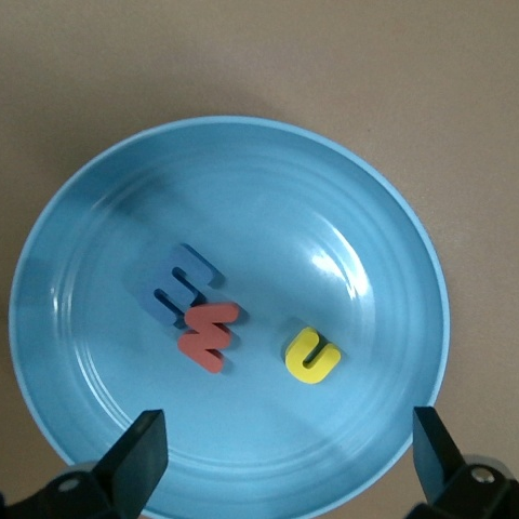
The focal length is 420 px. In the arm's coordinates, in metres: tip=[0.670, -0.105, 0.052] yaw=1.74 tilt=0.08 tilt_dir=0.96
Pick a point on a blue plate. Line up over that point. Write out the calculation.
Blue plate: pixel (402, 231)
Where the gripper would land: (290, 368)
Offset right in the image ~ 0.053 m
Offset up in the image ~ 0.067 m
Image right, in the arm's axes = (cos(yaw), sin(yaw)) = (cos(1.74), sin(1.74)) = (-0.168, 0.986)
Image up, in the arm's axes = (-sin(yaw), cos(yaw)) = (-0.986, -0.168)
Move = offset right * image right + offset up * image up = 0.053 * (-0.168, 0.986) + 0.067 * (-0.986, -0.168) = (-0.075, 0.041) m
Target = tip + move = (0.670, -0.105) + (-0.075, 0.041) = (0.595, -0.064) m
Distance to move = sqrt((-0.075)**2 + 0.041**2) = 0.085 m
Lined up before the move (within 0.02 m)? 0.085 >= 0.02, so no
